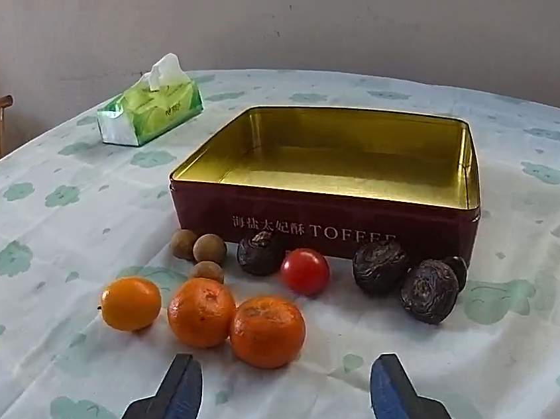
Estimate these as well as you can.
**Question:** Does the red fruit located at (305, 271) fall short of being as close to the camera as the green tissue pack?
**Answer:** no

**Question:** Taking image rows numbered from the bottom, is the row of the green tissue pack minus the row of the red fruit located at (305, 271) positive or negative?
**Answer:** positive

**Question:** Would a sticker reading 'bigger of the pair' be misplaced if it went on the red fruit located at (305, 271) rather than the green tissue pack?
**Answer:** yes

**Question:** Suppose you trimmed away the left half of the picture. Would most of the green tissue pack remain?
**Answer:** no

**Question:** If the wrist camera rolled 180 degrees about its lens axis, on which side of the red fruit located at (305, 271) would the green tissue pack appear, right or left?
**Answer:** right

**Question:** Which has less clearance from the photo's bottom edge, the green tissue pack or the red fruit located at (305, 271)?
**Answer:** the red fruit

